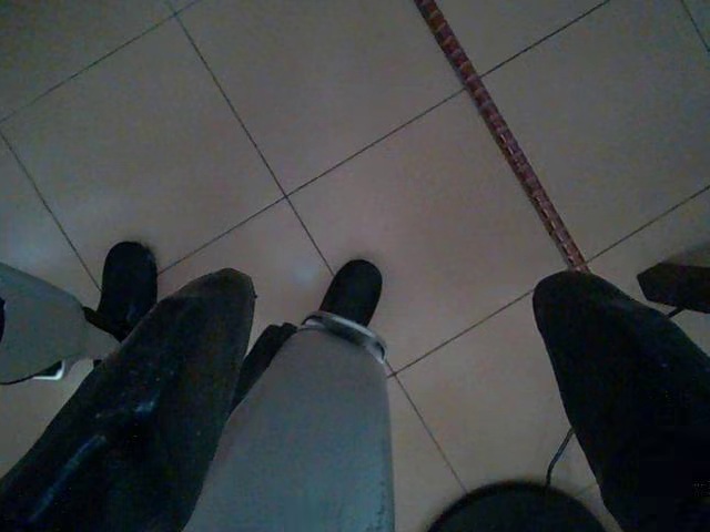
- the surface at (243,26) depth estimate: 0.62 metres
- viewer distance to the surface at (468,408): 0.65 metres
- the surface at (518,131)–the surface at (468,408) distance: 0.40 metres
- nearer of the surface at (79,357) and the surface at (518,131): the surface at (79,357)
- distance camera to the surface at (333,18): 0.61 metres
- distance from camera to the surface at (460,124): 0.62 metres
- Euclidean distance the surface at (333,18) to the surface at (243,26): 0.13 metres
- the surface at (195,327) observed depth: 0.07 metres
